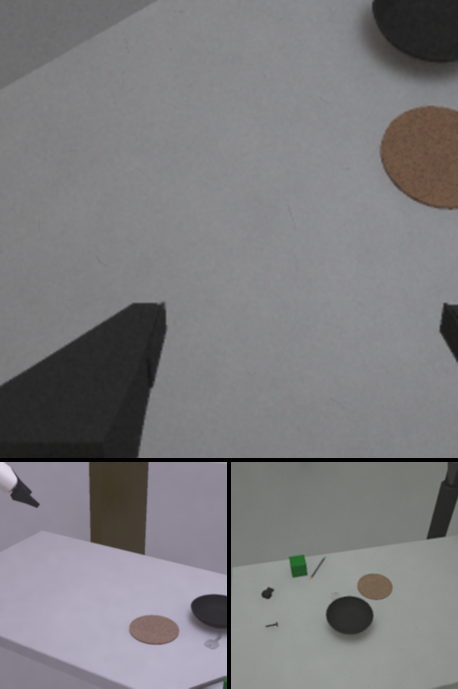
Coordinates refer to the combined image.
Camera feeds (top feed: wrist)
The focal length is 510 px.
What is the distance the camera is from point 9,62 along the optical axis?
4.746 ft

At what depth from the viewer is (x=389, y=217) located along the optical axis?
0.42 metres

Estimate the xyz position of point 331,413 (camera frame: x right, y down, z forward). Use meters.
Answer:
(0.073, 0.129, 0.371)

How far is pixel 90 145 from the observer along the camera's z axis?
46.6 centimetres

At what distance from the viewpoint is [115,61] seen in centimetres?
50.3

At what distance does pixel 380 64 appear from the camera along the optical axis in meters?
0.49

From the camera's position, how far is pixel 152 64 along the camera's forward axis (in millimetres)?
499

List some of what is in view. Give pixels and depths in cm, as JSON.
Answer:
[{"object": "coaster", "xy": [440, 157], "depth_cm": 44.1}, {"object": "bowl", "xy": [435, 15], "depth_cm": 50.5}]

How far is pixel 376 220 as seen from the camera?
0.42 metres

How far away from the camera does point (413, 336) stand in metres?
0.39
